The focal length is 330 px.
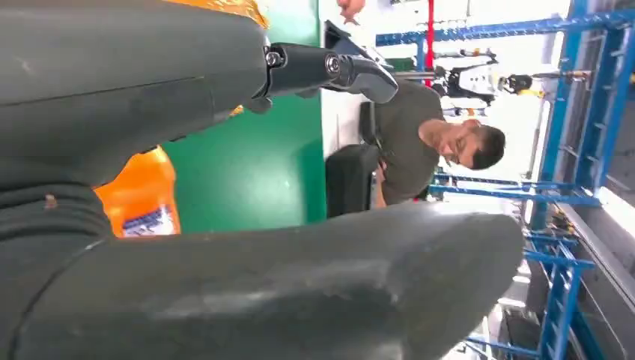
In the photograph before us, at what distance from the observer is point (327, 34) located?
2.428ft

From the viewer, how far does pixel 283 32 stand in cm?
56.9

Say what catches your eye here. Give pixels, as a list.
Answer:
- orange bottle (143, 198)

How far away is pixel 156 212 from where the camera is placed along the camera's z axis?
0.281 metres

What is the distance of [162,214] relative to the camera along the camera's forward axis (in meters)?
0.290
